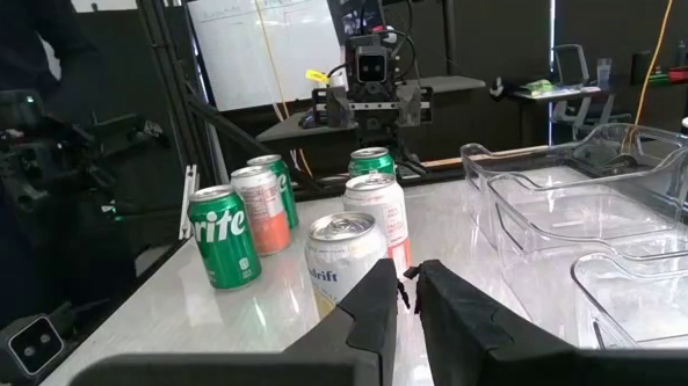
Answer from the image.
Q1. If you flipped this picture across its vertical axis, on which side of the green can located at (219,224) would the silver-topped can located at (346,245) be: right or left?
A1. Left

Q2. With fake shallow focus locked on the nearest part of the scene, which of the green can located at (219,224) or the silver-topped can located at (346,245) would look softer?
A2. The green can

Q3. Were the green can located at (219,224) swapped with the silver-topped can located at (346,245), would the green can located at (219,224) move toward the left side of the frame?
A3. No

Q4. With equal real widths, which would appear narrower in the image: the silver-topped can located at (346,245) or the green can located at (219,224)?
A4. The green can

